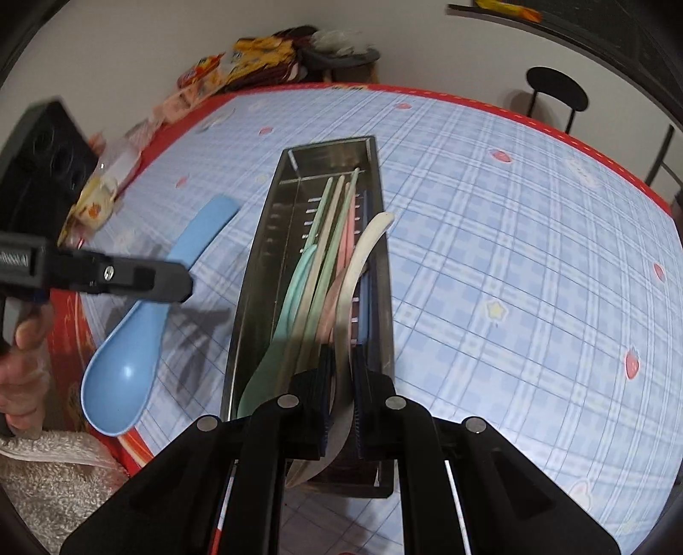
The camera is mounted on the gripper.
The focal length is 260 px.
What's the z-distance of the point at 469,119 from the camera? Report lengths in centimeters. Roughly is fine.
30 centimeters
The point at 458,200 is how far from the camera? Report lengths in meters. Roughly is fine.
0.22 meters
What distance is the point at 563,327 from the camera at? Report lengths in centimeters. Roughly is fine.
15 centimeters
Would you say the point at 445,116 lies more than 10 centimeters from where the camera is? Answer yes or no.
Yes
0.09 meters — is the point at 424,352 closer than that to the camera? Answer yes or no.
No
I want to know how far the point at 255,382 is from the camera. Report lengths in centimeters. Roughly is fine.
14 centimeters
